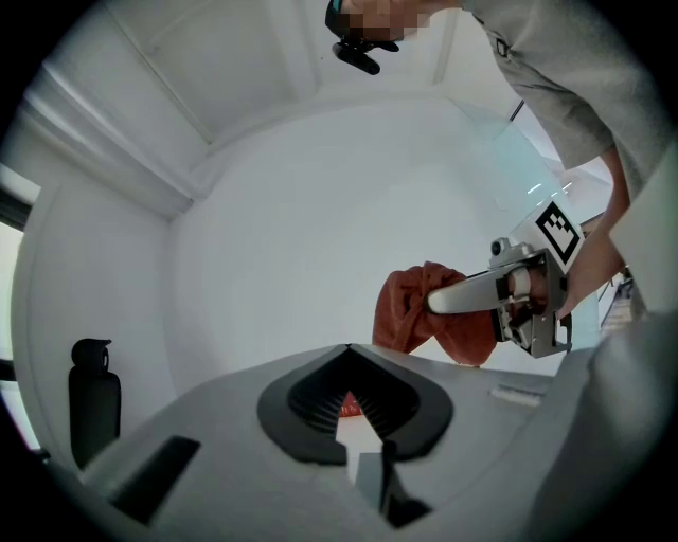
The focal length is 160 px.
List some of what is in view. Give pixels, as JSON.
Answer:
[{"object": "cloth", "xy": [415, 310]}, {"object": "dark bottle", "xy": [93, 397]}]

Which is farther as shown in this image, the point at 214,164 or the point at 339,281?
the point at 214,164

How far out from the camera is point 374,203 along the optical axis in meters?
0.77

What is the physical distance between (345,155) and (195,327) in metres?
1.42

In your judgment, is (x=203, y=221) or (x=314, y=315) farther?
(x=203, y=221)

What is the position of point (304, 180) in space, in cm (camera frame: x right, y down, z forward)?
(-21.4, -52.8, 87.0)

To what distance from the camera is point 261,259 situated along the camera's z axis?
78.6 cm

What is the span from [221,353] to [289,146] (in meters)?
1.43

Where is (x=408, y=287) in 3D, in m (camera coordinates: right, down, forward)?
(0.075, 0.021, 0.169)

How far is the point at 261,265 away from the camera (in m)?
0.78

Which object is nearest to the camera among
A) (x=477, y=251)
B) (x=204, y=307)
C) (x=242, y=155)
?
(x=477, y=251)

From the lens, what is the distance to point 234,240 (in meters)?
0.84

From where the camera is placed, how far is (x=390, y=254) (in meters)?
0.70

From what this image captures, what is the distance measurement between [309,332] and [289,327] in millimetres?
99

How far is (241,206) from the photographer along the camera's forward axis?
89.8cm

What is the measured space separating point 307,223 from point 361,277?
389 millimetres

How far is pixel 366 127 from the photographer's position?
0.94m

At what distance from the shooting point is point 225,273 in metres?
0.80
